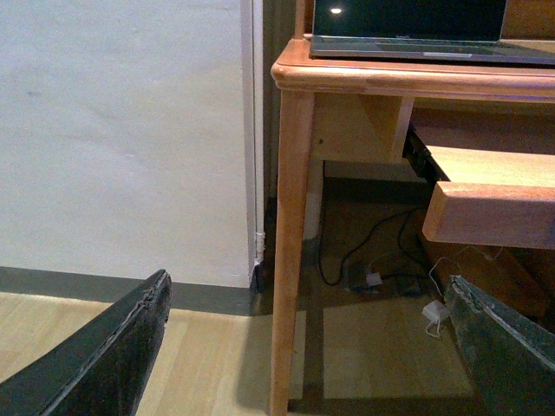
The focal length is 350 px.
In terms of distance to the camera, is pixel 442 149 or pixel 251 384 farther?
pixel 251 384

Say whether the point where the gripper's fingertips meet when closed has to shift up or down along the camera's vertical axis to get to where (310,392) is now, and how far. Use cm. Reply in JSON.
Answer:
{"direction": "down", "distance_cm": 41.6}

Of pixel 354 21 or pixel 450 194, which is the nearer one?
pixel 450 194

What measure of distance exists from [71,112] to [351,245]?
1.02m

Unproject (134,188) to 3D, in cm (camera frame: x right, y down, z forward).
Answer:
(-34.1, -5.8, 82.8)

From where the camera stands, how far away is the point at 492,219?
0.890 ft

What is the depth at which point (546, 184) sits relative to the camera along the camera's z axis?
1.031 ft

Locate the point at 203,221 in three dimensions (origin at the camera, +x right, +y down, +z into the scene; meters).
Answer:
(-0.184, 0.022, 0.864)

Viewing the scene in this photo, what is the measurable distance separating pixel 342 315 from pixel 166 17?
88.2 centimetres

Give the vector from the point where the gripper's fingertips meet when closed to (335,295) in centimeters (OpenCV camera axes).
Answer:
(17.8, 24.6, 101.0)

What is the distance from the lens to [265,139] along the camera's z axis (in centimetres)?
82.5

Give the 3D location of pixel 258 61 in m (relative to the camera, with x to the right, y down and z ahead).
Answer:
(-0.037, -0.306, 0.695)

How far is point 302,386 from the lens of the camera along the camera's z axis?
2.789 ft

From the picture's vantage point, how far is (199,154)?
2.527 feet

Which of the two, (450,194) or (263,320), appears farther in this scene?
(263,320)

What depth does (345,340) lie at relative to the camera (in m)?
0.97

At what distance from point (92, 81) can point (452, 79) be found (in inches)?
26.46

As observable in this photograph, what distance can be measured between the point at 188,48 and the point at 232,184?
11.67 inches

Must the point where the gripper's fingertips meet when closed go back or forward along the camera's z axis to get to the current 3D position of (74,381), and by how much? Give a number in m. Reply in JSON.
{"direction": "back", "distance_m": 0.041}

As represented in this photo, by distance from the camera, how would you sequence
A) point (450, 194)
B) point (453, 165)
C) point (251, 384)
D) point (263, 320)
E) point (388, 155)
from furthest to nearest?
point (263, 320)
point (251, 384)
point (388, 155)
point (453, 165)
point (450, 194)

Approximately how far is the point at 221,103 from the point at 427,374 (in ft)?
2.71

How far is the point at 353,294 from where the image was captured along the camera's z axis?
1.12m

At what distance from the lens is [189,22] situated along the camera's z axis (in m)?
0.63

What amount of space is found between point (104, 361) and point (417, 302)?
1.15 meters

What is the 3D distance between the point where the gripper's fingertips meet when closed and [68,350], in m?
0.06

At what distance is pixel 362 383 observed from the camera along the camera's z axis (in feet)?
2.82

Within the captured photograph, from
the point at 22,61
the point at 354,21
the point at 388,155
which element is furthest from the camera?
the point at 22,61
